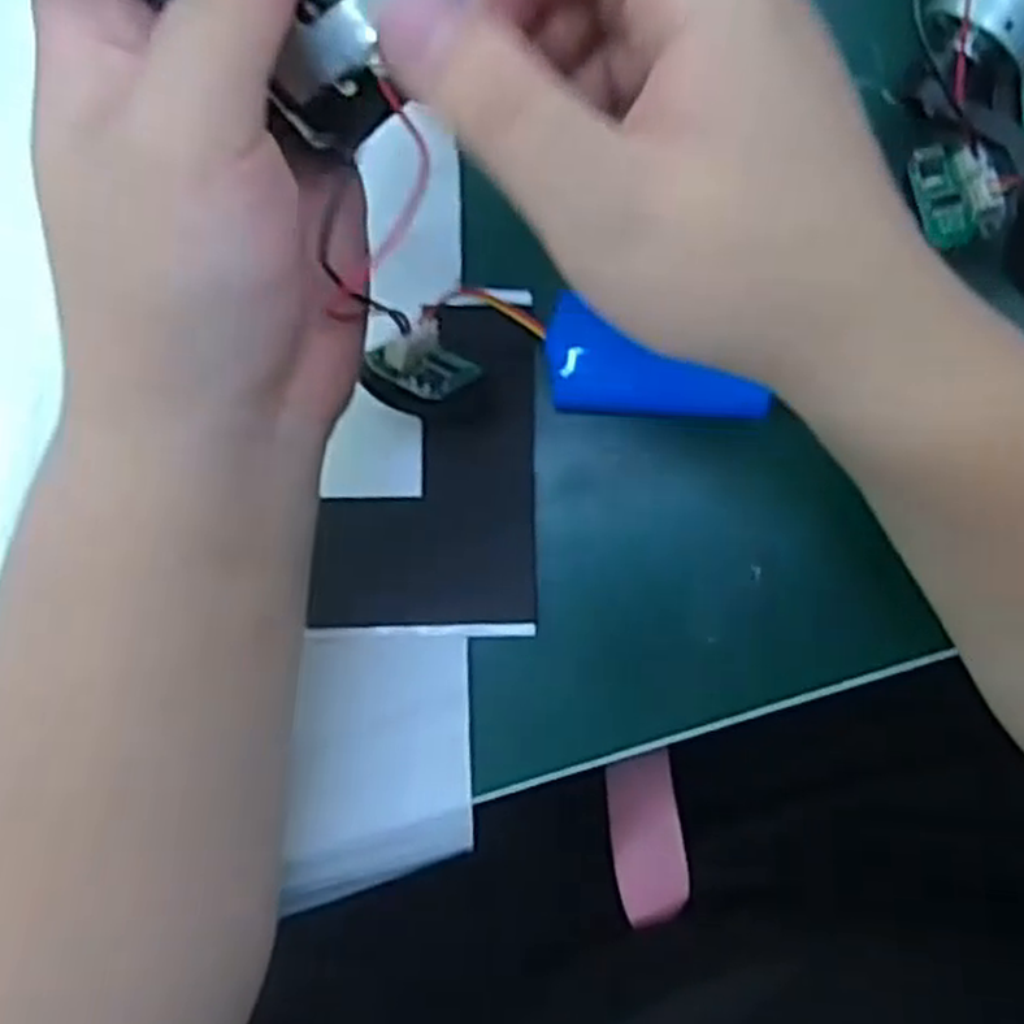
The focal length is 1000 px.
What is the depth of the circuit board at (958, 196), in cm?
31.3
